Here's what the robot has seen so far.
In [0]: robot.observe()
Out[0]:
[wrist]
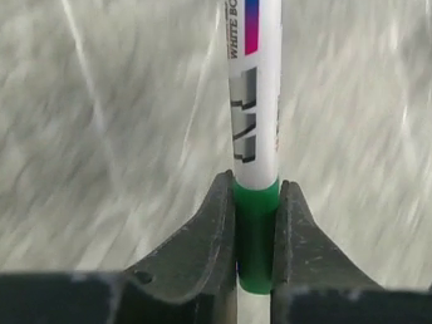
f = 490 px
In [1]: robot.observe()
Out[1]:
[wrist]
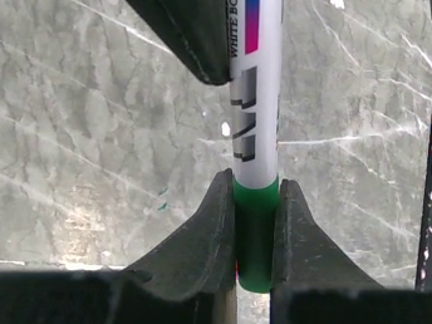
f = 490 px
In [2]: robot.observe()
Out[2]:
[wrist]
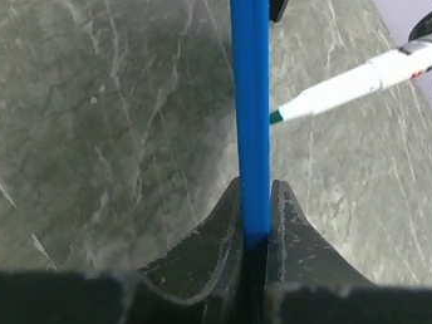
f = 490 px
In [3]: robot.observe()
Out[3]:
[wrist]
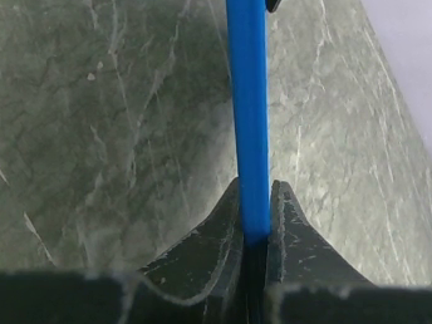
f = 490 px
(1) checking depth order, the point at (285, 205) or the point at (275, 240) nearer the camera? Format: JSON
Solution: {"value": "point at (275, 240)"}
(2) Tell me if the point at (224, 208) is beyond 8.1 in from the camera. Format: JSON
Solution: {"value": false}
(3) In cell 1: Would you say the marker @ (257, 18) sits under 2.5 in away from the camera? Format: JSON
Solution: {"value": false}
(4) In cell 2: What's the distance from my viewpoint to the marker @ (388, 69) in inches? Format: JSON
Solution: {"value_in": 5.1}
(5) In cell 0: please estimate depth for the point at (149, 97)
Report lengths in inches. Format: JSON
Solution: {"value_in": 10.3}
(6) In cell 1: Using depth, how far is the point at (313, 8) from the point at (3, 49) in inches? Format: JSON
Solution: {"value_in": 7.0}
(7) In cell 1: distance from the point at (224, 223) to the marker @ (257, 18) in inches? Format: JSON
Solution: {"value_in": 1.8}
